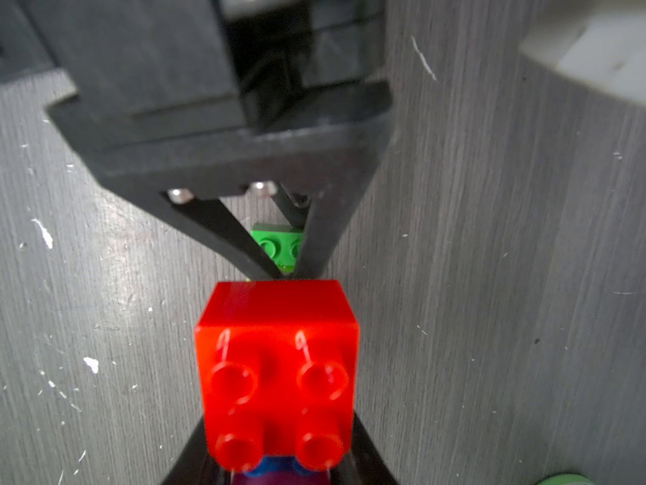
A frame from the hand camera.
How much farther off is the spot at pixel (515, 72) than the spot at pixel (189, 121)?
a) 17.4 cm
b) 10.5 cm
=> b
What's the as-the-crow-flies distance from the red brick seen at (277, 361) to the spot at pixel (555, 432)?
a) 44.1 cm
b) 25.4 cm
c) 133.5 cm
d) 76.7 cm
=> b
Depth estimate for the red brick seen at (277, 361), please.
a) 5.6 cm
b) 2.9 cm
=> a
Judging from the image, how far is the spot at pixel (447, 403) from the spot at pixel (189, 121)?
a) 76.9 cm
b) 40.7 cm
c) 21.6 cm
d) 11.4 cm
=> c
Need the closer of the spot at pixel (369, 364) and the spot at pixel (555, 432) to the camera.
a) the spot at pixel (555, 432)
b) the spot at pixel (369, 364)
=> b
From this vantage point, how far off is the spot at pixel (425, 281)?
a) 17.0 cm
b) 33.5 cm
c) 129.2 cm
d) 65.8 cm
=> a
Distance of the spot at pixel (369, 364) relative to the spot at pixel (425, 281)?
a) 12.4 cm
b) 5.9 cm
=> b
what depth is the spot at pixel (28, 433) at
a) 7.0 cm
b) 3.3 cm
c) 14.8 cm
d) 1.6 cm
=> c
